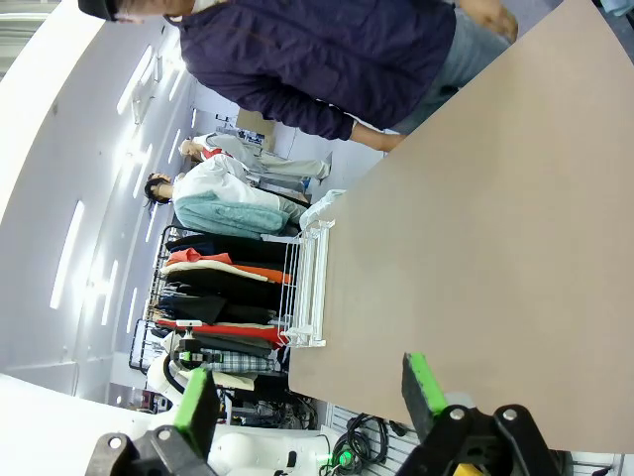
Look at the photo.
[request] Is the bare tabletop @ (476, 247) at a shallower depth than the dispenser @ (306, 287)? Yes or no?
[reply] Yes
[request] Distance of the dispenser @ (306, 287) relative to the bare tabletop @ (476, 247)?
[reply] 2.3 feet
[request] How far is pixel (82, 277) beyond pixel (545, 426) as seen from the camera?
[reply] 8.9 feet
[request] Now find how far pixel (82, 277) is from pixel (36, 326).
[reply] 2.7 feet
